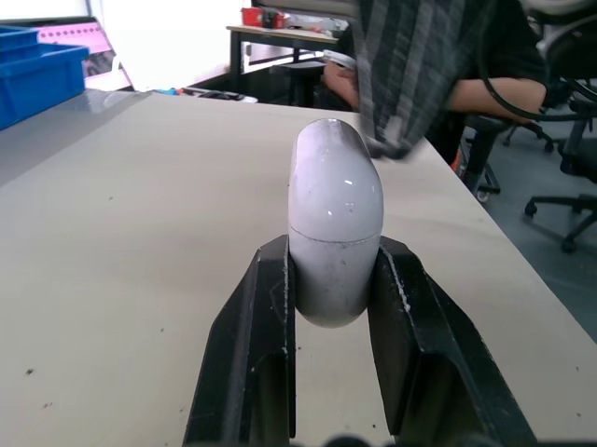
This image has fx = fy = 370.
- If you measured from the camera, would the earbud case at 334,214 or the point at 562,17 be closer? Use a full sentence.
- Between the earbud case at 334,214 and the point at 562,17, the lens is nearest to the earbud case at 334,214.
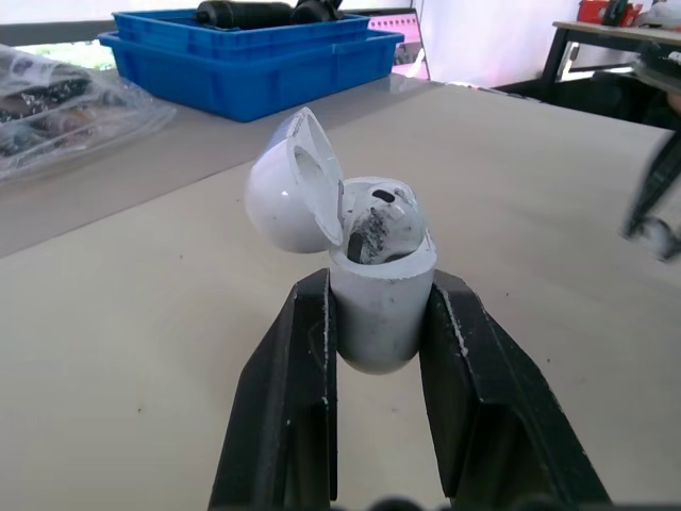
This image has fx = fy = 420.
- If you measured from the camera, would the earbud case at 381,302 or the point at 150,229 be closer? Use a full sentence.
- Between the earbud case at 381,302 and the point at 150,229, the lens is nearest to the earbud case at 381,302.
